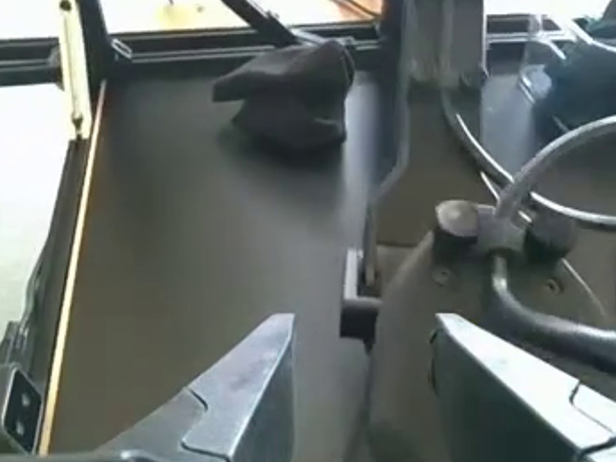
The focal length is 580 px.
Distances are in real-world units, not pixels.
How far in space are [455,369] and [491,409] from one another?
0.046 feet

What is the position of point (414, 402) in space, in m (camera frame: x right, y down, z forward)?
(0.026, 0.042, 0.143)

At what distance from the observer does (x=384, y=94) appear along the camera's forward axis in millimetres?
635

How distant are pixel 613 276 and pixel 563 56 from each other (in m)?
0.25

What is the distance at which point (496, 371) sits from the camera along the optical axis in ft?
0.26

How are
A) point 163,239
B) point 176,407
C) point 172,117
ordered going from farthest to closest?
point 172,117 > point 163,239 > point 176,407

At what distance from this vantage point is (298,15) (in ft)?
2.40

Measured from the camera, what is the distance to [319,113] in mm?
547

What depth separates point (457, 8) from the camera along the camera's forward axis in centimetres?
28.9

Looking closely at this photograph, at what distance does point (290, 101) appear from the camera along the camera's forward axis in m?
0.54

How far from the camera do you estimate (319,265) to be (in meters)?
0.46

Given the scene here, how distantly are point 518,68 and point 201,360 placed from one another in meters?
0.51

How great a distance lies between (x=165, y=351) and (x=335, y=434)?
132mm

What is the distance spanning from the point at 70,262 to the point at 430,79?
32.1cm

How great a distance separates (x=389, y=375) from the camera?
14.9cm

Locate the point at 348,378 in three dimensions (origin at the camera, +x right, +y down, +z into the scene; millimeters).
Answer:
(28, 100, 394)

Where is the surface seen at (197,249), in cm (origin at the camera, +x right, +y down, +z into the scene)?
(-8.9, 1.5, 47.5)

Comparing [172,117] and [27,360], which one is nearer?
[27,360]

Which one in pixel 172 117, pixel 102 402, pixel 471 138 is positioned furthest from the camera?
pixel 172 117

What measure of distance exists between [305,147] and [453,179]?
1.016 feet

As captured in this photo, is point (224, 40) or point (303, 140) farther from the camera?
point (224, 40)

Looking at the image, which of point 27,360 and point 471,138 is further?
point 27,360

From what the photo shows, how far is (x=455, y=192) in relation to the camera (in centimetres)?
26.3
